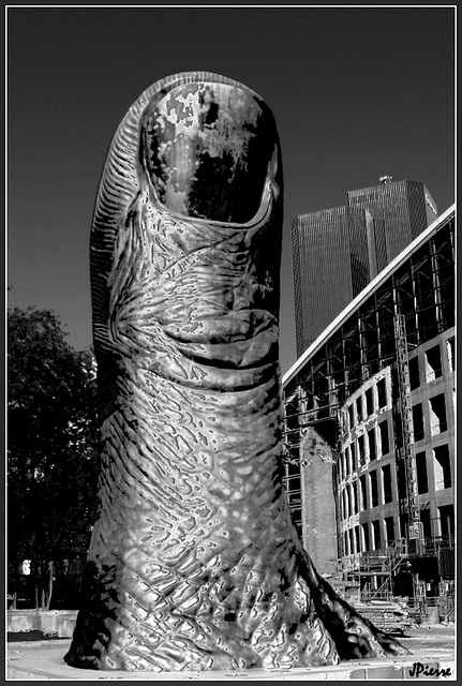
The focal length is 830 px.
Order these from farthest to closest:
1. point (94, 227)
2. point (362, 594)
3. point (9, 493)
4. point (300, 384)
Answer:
1. point (300, 384)
2. point (362, 594)
3. point (9, 493)
4. point (94, 227)

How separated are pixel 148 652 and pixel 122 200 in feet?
12.3

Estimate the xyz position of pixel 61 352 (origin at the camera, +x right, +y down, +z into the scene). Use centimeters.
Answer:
(-544, 29, 2652)

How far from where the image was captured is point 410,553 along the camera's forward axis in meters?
39.4

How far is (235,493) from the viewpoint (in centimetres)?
664

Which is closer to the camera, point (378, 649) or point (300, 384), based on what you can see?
point (378, 649)

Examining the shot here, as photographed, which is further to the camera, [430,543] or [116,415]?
[430,543]

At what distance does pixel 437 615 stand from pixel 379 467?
808 inches

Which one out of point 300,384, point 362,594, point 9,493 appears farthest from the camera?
point 300,384

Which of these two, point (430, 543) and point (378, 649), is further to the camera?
point (430, 543)

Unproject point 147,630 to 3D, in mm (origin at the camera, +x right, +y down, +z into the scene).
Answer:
(-620, 2134, 6125)

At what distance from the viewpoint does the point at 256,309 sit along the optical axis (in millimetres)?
7277

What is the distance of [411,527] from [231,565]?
34.9 m

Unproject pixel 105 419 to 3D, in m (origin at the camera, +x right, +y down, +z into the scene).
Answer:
(-1.10, 0.67, 7.22)

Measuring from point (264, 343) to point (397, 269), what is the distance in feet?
120

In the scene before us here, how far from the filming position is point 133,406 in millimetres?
6906

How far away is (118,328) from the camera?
716cm

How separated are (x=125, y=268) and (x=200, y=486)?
2.02 metres

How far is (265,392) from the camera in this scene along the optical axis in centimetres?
711

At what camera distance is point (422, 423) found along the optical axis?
41.5 metres

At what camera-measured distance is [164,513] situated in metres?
6.53

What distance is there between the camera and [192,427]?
6773 millimetres

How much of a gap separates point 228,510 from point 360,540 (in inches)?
1735
